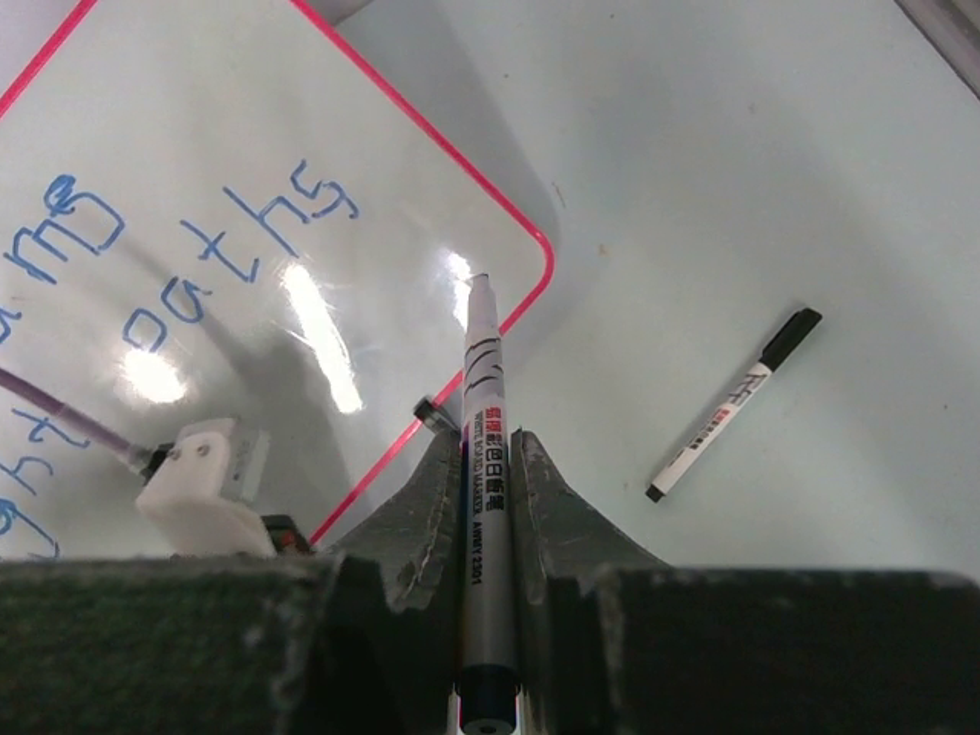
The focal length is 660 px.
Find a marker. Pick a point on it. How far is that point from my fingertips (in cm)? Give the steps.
Where the fingertips would meet: at (490, 446), depth ~ 14.9 cm
Marker: at (804, 320), depth ~ 37.3 cm
Forward = object depth - fingertip depth = 37.3 - 14.9 = 22.4 cm
Right of the fingertips ~ 17.8 cm
Down from the fingertips ~ -4.5 cm
Total distance = sqrt(forward**2 + right**2 + down**2) = sqrt(22.4**2 + 17.8**2 + (-4.5)**2) = 29.0 cm
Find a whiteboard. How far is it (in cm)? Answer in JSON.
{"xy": [196, 236], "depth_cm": 38.5}
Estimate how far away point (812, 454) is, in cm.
35.8
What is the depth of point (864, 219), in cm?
38.6
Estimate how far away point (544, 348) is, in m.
0.444
